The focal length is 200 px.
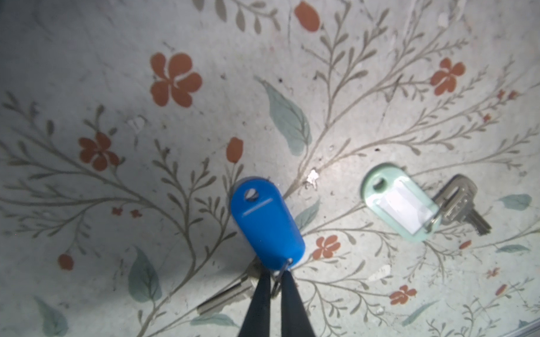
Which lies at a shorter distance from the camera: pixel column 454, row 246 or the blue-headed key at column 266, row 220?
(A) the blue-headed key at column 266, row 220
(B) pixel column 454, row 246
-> A
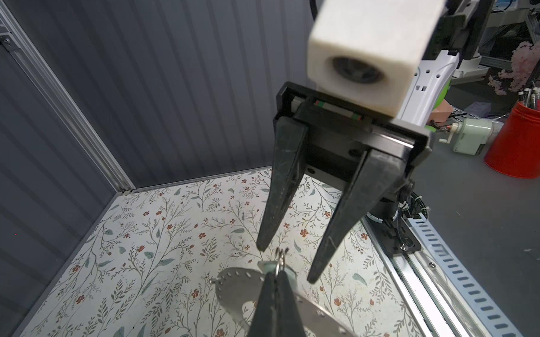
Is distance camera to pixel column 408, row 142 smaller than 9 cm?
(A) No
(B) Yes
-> A
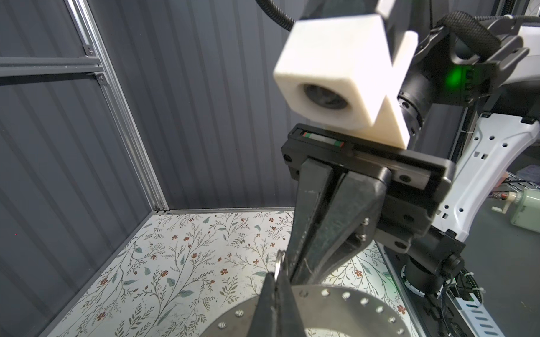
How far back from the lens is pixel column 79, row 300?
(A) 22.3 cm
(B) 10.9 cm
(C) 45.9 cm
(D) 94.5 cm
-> C
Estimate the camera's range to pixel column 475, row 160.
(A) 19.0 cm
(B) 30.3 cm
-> B
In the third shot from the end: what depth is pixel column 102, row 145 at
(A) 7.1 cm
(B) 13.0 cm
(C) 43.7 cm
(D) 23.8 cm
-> A
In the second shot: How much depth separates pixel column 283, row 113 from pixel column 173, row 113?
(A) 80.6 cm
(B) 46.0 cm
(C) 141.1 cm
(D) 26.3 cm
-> B
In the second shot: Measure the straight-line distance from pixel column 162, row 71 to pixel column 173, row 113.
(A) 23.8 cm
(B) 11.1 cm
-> B
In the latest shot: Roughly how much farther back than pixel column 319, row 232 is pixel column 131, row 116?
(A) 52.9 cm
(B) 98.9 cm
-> A
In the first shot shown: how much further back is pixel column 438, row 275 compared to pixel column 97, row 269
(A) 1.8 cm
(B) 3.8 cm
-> B
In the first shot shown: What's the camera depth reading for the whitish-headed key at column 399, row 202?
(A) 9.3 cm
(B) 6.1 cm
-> A
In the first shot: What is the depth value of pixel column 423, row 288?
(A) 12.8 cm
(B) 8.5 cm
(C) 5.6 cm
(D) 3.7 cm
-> A
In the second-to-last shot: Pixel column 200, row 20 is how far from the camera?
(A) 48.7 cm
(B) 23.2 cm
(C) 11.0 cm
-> A
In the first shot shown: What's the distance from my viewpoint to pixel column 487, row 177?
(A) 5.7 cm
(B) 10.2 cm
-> B
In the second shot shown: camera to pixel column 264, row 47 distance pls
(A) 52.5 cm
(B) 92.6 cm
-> A
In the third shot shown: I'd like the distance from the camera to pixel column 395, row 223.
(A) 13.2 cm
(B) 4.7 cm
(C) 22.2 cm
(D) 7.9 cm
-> A
